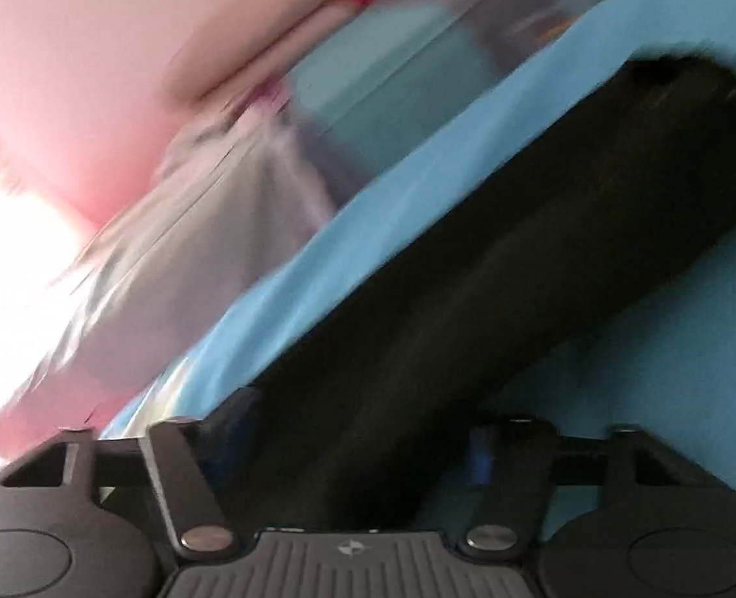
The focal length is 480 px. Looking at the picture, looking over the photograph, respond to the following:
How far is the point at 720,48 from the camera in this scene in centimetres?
14.2

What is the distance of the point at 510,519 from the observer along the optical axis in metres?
0.063

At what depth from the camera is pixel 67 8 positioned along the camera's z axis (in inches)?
36.63

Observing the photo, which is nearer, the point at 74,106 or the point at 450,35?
the point at 450,35

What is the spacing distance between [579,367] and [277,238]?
24.11 inches

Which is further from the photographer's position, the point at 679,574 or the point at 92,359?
the point at 92,359

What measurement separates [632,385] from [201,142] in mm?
967

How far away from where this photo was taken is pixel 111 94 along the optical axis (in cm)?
109.4

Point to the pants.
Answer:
(565, 223)

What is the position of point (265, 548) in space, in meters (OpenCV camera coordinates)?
(-0.013, 0.033, 0.056)

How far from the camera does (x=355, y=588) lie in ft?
0.164

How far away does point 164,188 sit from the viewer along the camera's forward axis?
2.990 feet

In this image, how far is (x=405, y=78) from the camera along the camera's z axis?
2.016 ft

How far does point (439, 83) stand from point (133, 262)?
56.4cm

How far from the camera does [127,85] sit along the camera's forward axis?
108.9 cm

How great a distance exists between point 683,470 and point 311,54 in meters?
0.944

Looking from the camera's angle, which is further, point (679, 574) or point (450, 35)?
point (450, 35)

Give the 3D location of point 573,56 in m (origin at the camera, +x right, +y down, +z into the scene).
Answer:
(0.106, -0.122, 0.210)
